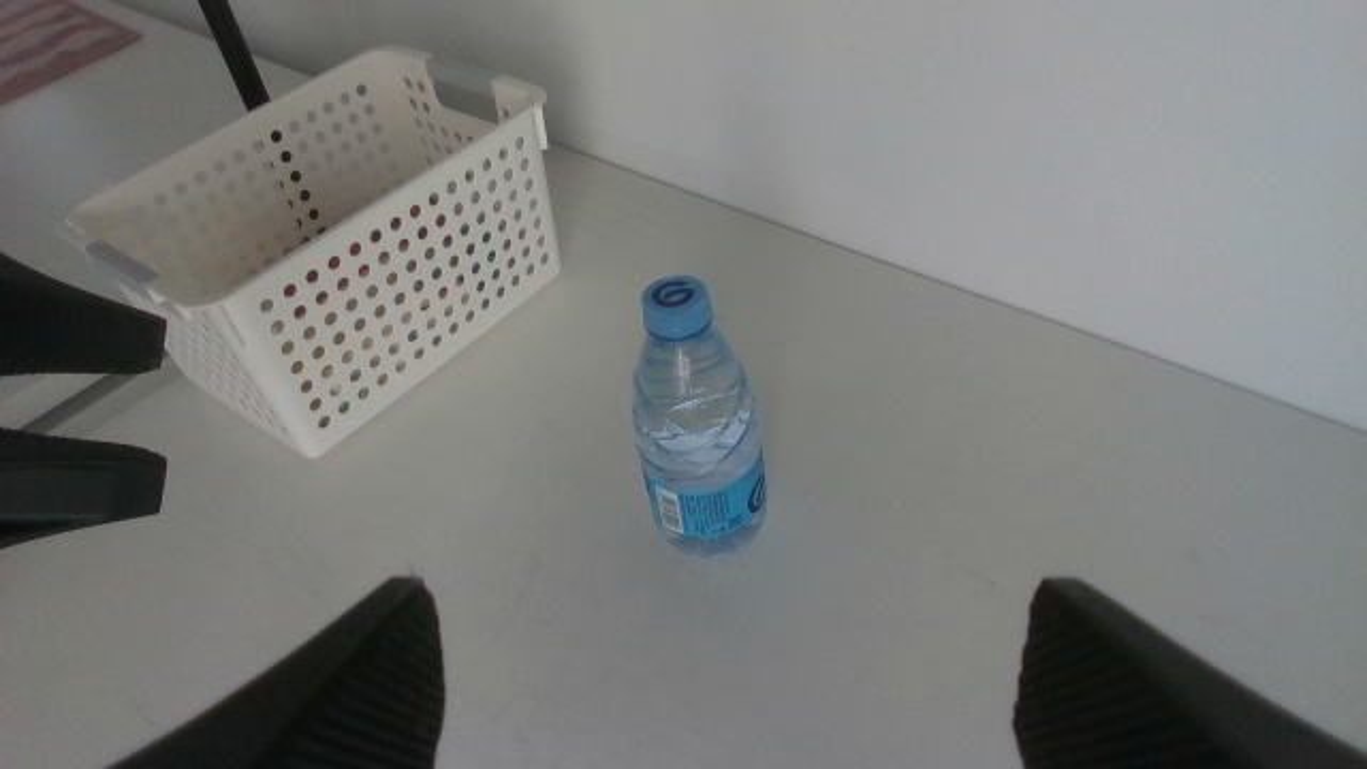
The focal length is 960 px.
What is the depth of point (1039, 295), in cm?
63.5
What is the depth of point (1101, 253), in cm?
58.5
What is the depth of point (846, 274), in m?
0.70
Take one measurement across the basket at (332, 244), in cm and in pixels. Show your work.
Real size ≈ 22.0 cm
Opposite edges: (263, 107), (450, 356)
Size in pixels = √((450 − 263)² + (356 − 107)²) = 311 px
